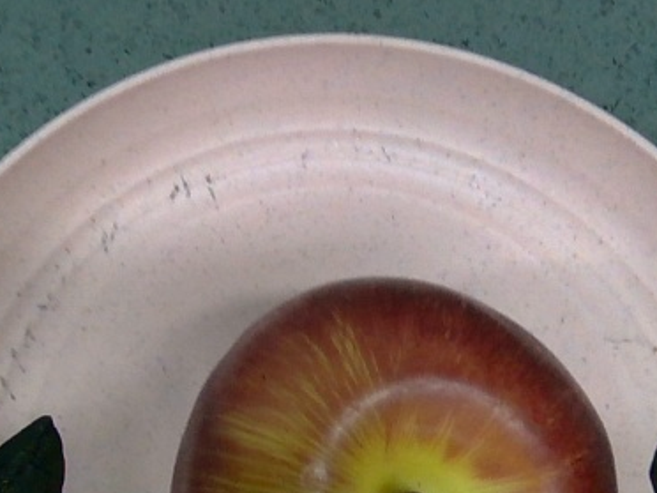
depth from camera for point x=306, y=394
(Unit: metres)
Depth: 0.104 metres.
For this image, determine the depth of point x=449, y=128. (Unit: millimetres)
Roughly 197 millimetres from the viewpoint.
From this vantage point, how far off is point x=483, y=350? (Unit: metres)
Depth: 0.110 metres.
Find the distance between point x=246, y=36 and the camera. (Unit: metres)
Roughly 0.223 metres.
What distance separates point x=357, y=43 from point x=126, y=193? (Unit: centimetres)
Straight line: 7.1 centimetres.
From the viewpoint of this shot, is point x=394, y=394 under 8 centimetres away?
no
